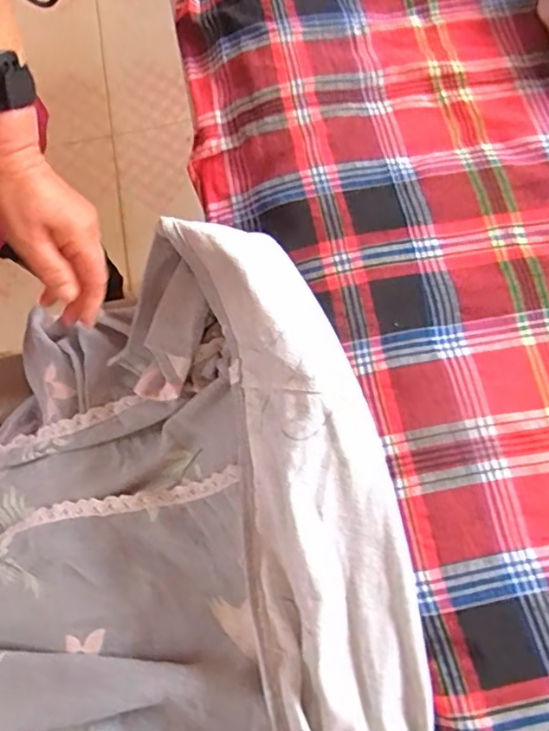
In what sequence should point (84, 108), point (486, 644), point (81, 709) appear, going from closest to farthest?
point (486, 644), point (81, 709), point (84, 108)

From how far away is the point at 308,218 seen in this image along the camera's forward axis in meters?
0.471

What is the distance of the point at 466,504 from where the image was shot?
409mm

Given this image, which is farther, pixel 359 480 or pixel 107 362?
pixel 107 362

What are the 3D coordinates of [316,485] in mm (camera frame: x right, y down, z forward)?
(29, 82, 399)

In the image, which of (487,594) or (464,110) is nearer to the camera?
(487,594)

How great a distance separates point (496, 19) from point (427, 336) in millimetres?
340

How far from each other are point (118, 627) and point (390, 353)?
31.7 centimetres

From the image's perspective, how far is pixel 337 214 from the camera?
46.9 cm

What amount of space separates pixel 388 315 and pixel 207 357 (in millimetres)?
156

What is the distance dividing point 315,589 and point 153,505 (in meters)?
0.173

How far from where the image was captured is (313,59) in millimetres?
504

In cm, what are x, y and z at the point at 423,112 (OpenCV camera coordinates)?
(13.7, -23.3, 50.4)

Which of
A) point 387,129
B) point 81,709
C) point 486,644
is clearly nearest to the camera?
point 486,644

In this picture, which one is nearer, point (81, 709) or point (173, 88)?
point (81, 709)

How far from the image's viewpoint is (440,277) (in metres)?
0.457

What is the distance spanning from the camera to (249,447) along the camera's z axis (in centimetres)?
43.8

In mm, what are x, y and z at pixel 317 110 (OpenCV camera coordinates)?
(38, -230, 492)

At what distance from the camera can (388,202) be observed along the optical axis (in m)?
0.479

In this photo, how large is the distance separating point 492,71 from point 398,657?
0.499m

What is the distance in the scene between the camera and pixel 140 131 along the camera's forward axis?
112.1 centimetres

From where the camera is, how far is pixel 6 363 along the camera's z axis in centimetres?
73.7
